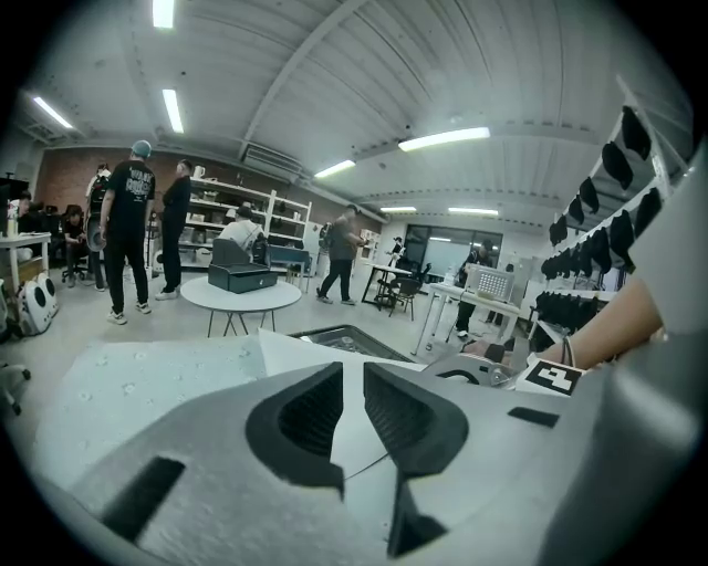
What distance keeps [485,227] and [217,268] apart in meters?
6.124

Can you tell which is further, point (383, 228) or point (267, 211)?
point (383, 228)

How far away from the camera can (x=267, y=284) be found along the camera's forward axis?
0.681 meters

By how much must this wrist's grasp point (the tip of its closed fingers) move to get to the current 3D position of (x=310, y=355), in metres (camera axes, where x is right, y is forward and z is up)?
(-0.084, 0.163, -0.077)

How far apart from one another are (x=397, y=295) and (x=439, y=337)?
37.59 inches

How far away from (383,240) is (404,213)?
4.110 ft

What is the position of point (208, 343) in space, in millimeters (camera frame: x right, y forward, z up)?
(-290, 259, -125)

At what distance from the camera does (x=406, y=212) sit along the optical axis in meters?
5.391

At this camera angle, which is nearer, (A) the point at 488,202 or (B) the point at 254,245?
(B) the point at 254,245

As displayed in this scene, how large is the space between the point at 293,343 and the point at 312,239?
4357mm

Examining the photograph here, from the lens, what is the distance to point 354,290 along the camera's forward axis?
4012 mm

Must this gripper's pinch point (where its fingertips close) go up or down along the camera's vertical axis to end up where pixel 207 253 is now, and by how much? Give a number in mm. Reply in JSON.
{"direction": "up", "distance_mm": 600}

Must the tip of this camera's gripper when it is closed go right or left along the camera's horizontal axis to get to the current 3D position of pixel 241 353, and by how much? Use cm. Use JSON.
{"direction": "left", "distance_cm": 22.5}

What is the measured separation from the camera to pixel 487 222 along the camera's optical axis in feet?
13.769

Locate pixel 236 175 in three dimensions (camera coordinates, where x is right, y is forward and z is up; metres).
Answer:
(-2.715, 2.993, 2.451)

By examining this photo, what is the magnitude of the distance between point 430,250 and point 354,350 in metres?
5.867

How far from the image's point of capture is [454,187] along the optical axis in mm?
3158

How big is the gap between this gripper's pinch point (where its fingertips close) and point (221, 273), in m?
0.670

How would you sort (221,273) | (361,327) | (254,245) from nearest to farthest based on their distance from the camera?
1. (221,273)
2. (254,245)
3. (361,327)

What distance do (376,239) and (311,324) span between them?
4.272m

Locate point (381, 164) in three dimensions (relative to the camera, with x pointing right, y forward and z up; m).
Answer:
(0.571, 3.063, 2.462)

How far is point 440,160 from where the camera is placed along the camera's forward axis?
94.56 inches

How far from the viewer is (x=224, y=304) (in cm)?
42.8

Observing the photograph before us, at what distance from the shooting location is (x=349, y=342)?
434mm

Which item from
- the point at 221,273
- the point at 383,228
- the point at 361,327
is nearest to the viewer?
the point at 221,273

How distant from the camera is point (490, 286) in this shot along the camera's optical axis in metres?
1.247
